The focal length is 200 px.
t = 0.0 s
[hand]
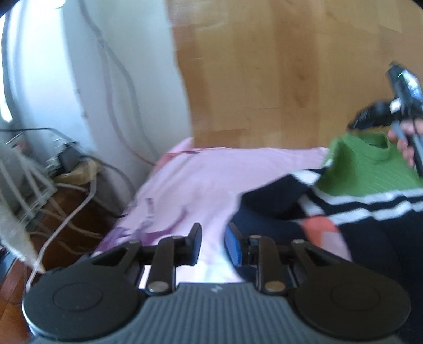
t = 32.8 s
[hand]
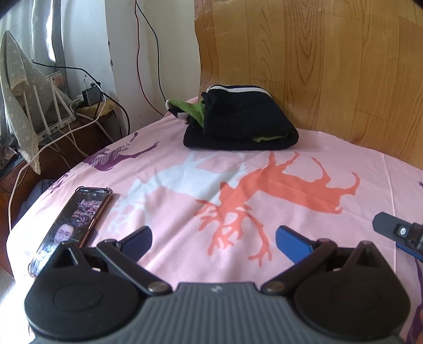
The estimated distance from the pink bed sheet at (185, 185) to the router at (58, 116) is 18.2 in.
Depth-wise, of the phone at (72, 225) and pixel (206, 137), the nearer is the phone at (72, 225).
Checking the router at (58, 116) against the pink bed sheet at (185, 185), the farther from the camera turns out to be the router.
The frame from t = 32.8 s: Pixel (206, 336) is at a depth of 1.5 in.
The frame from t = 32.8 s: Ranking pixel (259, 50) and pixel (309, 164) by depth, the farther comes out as pixel (259, 50).
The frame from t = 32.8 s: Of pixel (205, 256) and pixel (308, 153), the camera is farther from pixel (308, 153).
